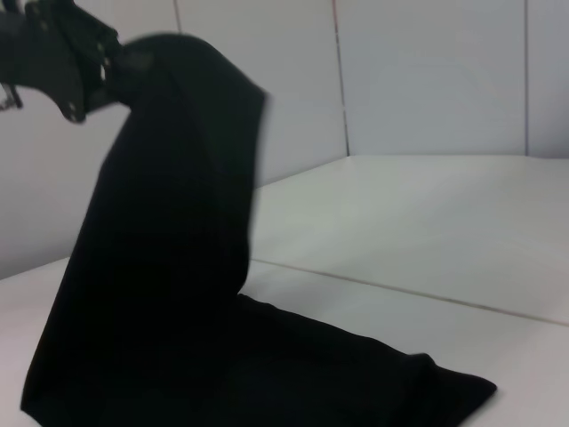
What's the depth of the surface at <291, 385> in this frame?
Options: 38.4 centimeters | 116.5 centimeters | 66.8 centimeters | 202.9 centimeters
38.4 centimeters
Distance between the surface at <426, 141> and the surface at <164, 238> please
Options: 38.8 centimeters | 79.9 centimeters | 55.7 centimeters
79.9 centimeters
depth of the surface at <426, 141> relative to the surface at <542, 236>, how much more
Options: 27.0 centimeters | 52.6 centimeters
52.6 centimeters
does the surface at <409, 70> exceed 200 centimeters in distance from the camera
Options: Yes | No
No
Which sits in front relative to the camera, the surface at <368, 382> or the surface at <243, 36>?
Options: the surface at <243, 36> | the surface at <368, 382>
the surface at <368, 382>
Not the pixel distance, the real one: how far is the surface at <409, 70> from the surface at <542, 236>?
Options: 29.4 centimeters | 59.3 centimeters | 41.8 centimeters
59.3 centimeters
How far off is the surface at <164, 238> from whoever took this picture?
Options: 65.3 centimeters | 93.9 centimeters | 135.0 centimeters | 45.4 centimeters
45.4 centimeters
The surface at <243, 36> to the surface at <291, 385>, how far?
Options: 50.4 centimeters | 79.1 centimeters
79.1 centimeters
